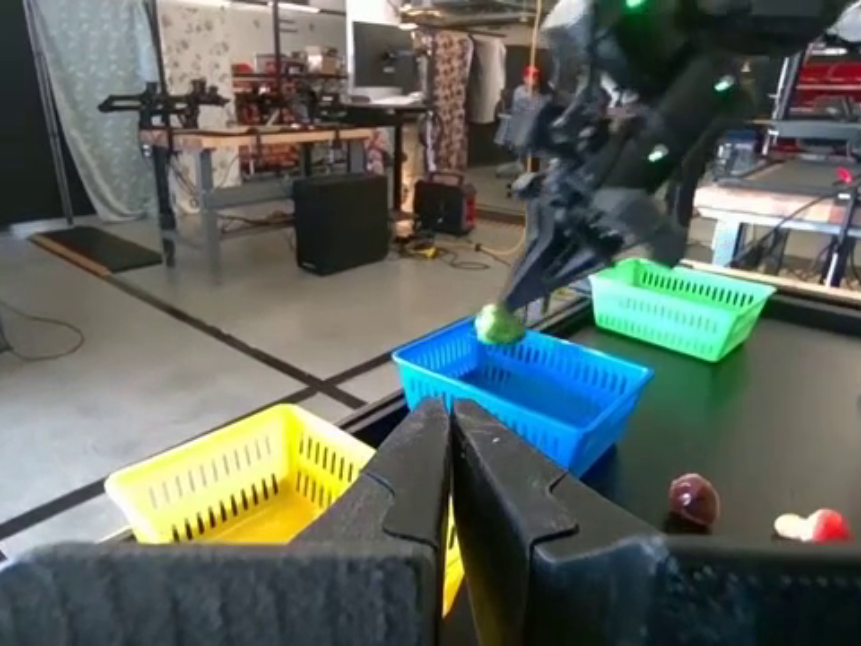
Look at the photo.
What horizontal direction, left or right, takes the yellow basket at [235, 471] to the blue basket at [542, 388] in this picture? Right.
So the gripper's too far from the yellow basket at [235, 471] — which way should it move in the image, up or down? Down.
